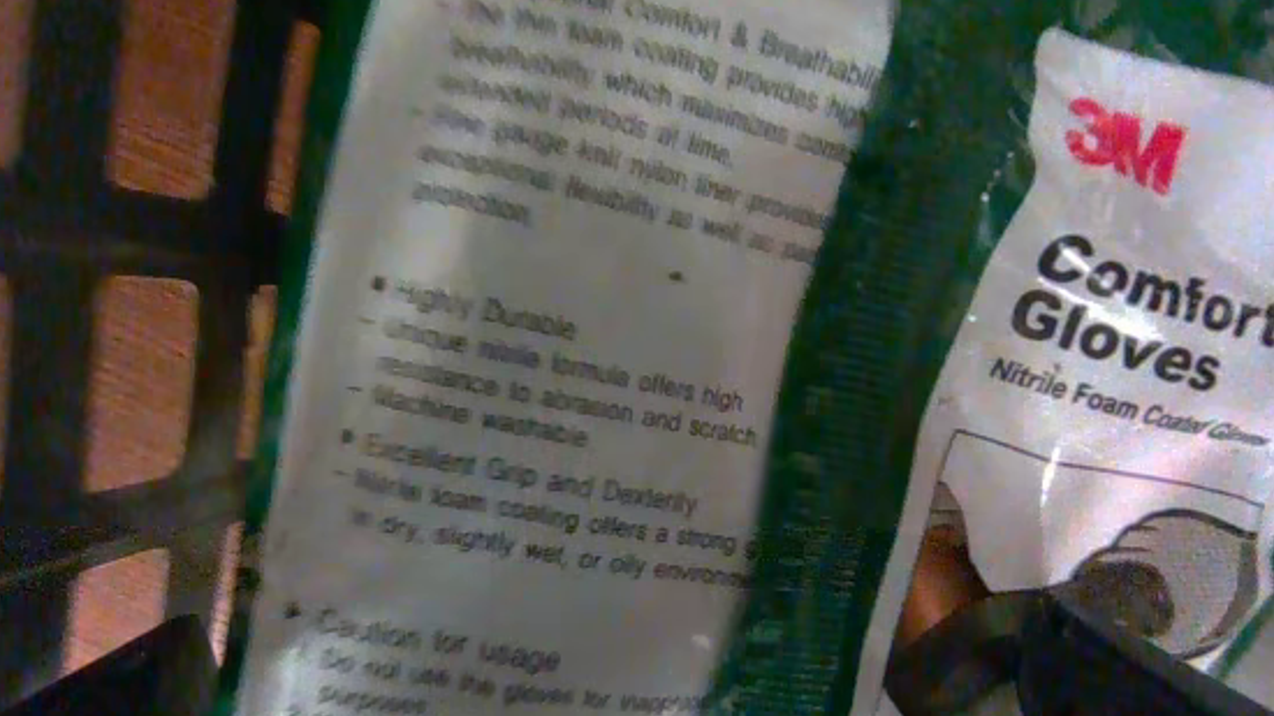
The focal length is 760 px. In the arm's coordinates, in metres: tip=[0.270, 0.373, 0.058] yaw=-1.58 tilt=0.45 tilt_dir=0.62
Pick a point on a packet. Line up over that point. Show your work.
Packet: at (547, 608)
Where the gripper would land: (592, 654)
Offset right in the image: about -0.002 m
Offset up in the image: about 0.010 m
Image right, in the arm's axes = (cos(yaw), sin(yaw)) = (cos(-1.58), sin(-1.58)) = (-0.009, -1.000)
Image up, in the arm's axes = (-sin(yaw), cos(yaw)) = (1.000, -0.009)
Move = offset right * image right + offset up * image up = -0.002 * (-0.009, -1.000) + 0.010 * (1.000, -0.009) = (0.010, 0.002) m
New position = tip + move = (0.270, 0.373) + (0.010, 0.002) = (0.280, 0.375) m
Distance to move = sqrt(0.010^2 + 0.002^2) = 0.010 m
Lined up before the move (within 0.02 m)? 0.010 < 0.02, so yes
